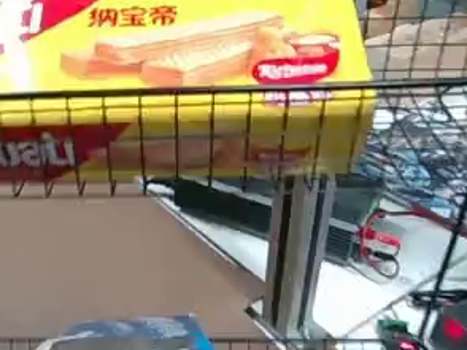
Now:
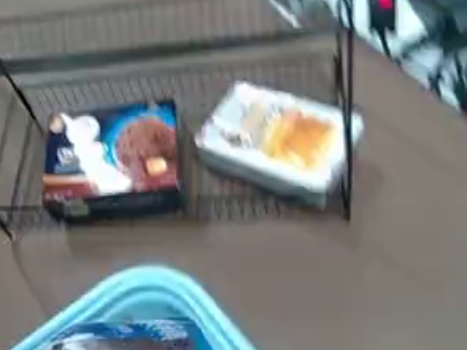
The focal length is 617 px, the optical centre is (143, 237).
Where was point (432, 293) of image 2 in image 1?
out of view
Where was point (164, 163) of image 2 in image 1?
out of view
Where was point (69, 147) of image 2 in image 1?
out of view
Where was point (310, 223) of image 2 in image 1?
out of view
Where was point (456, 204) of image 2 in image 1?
out of view
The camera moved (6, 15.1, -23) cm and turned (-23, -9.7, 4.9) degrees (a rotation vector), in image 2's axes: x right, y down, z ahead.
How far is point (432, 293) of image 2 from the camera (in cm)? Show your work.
In image 1: out of view, so can't triangulate
Depth ≈ 60.7 cm
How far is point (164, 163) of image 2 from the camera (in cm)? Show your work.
In image 1: out of view, so can't triangulate
Depth ≈ 68.7 cm
